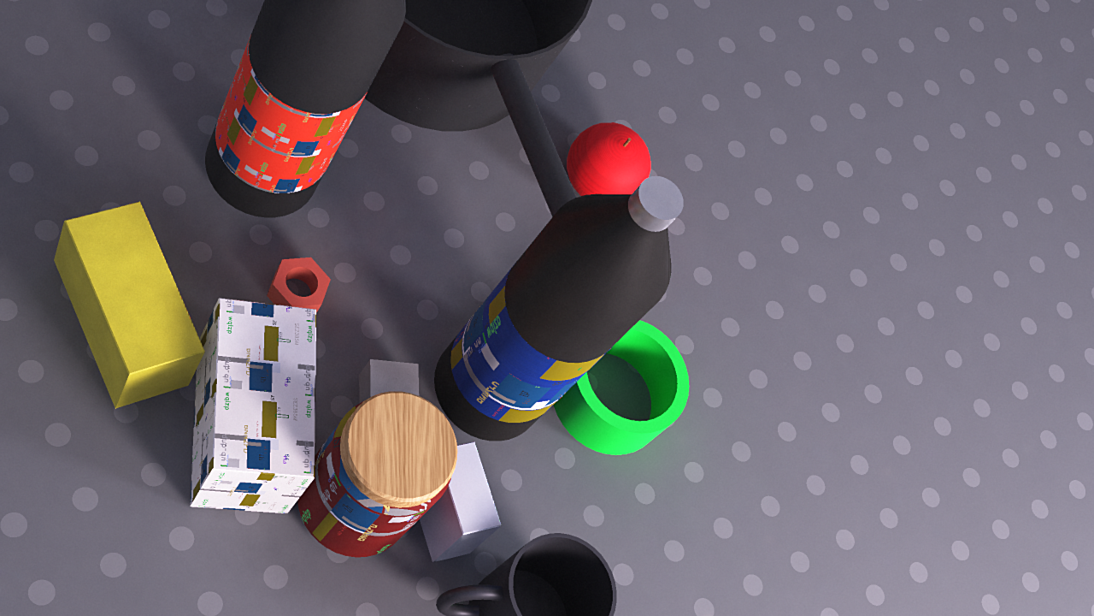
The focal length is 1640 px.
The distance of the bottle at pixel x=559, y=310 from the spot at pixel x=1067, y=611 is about 23.2in.
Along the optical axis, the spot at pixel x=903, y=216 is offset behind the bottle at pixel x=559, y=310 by 17.0in.
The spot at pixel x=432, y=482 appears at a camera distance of 42.1in.
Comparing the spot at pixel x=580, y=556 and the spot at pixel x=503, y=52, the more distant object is the spot at pixel x=503, y=52.
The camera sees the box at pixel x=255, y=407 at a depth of 43.0in.
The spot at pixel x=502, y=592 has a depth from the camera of 43.6in.
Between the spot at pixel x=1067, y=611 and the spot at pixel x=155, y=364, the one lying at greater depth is the spot at pixel x=1067, y=611.
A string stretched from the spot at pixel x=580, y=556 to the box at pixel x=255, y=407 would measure 9.8in.
